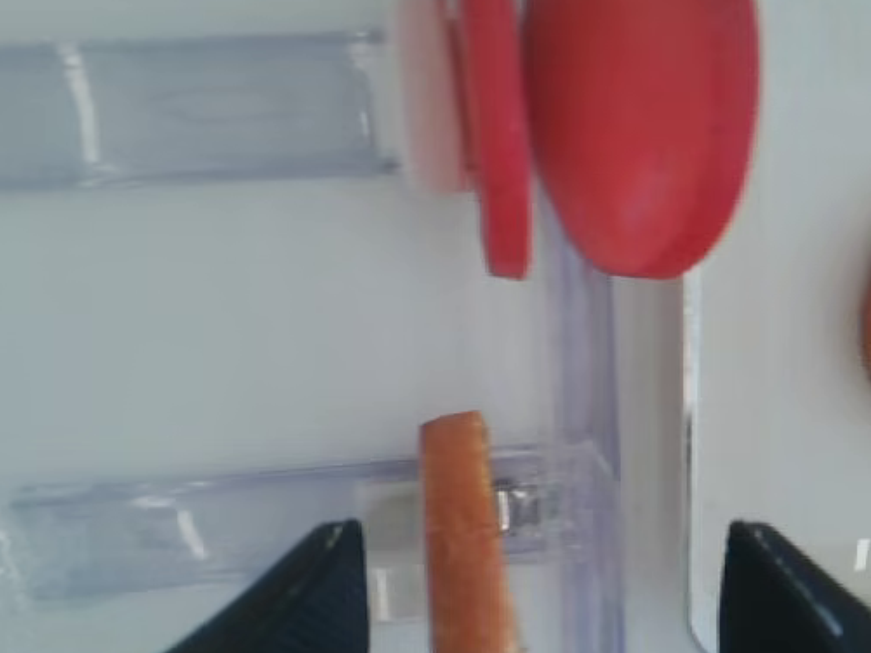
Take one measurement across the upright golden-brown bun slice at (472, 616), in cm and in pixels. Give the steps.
Real size ~ 1.5 cm
Endpoints: (430, 622), (513, 611)
Apparent size = sqrt((513 - 430)**2 + (622 - 611)**2) = 84 px
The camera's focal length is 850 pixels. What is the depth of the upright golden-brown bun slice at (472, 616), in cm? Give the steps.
Distance = focal length * real size / apparent size = 850 * 1.5 / 84 = 15.2 cm
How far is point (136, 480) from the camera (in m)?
0.237
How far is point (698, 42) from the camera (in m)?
0.145
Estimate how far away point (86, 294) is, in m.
0.221
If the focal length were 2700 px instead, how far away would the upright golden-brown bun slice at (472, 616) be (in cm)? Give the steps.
Distance = focal length * real size / apparent size = 2700 * 1.5 / 84 = 48.2 cm
